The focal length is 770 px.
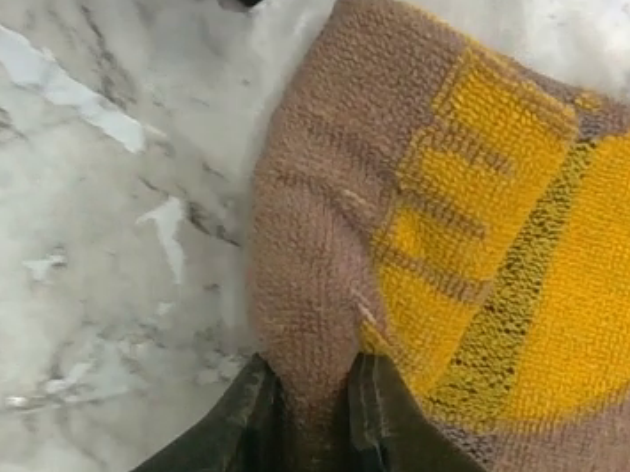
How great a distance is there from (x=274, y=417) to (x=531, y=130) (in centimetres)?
8.4

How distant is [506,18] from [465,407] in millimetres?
85

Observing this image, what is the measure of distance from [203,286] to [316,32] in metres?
0.058

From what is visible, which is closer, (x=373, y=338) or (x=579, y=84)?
(x=373, y=338)

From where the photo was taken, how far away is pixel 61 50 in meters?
0.156

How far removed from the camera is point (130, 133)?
15.9 centimetres

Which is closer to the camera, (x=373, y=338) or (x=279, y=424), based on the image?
(x=279, y=424)

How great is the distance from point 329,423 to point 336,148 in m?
0.054

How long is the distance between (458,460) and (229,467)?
27 mm

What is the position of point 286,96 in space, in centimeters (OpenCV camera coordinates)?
(-0.6, -2.8, 15.9)

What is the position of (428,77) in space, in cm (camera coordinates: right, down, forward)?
(2.3, -3.2, 15.8)

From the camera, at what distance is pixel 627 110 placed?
166 millimetres

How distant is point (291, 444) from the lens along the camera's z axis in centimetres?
12.9

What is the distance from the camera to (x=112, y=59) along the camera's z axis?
0.515ft

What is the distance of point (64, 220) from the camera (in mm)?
159

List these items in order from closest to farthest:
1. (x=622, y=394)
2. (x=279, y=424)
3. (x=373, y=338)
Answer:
(x=279, y=424) < (x=373, y=338) < (x=622, y=394)

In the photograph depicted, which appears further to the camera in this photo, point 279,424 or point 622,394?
point 622,394

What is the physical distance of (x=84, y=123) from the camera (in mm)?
158

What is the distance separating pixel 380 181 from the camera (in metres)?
0.153

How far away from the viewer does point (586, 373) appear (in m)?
0.166

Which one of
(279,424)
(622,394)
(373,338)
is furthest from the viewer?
(622,394)

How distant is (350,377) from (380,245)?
30 mm

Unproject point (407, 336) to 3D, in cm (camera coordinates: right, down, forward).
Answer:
(1.9, 2.0, 15.5)
